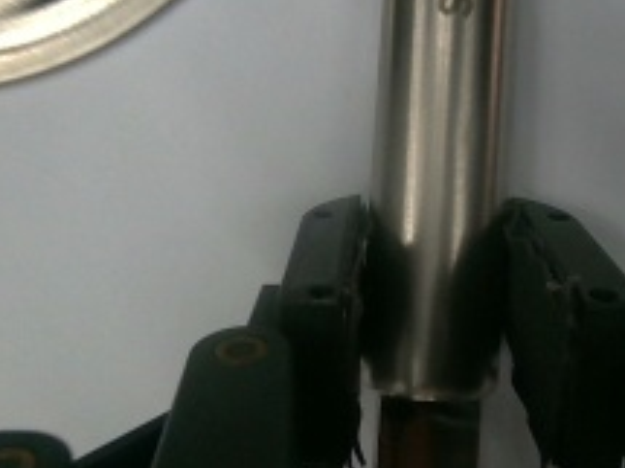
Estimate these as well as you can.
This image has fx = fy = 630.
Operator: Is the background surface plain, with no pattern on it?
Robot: Yes, it's a plain pale grey surface.
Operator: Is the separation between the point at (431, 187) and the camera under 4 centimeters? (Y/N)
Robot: N
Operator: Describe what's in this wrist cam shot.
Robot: A dark two-finger gripper is around a shiny metal cylinder over a plain pale surface, with part of a curved metallic rim at the top left.
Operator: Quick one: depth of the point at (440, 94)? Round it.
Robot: 9 centimeters
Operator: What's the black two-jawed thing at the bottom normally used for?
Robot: It's a gripper, used for grasping and holding objects.
